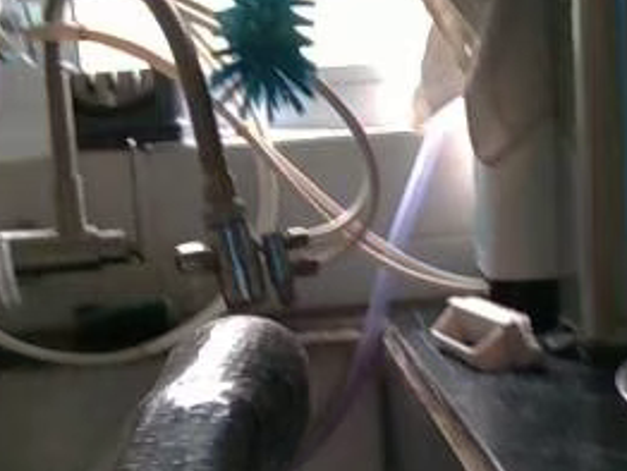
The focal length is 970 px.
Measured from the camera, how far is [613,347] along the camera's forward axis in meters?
0.448

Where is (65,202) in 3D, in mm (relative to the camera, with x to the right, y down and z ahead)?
(-166, -22, 637)

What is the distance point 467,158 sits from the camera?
2.189 feet

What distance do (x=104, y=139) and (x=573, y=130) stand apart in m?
0.345

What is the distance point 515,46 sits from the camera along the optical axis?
1.740 ft

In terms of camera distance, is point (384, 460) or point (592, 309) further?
point (384, 460)

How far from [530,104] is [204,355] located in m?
0.472

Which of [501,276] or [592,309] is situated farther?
[501,276]

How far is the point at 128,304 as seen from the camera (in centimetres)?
63.0

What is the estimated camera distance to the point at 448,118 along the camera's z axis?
2.208ft

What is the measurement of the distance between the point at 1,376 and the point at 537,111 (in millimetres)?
383

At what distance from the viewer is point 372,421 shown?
60.4 centimetres

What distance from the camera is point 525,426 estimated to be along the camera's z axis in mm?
370

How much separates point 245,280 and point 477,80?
0.180 m

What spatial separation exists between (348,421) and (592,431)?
28.3cm

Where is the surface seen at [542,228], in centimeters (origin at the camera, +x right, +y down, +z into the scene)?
(13.2, -0.4, 53.9)

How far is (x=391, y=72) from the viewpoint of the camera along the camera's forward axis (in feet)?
2.318

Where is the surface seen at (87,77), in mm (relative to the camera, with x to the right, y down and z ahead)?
(-159, -110, 675)

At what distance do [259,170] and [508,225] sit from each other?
0.194m

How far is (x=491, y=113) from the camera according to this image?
1.756ft
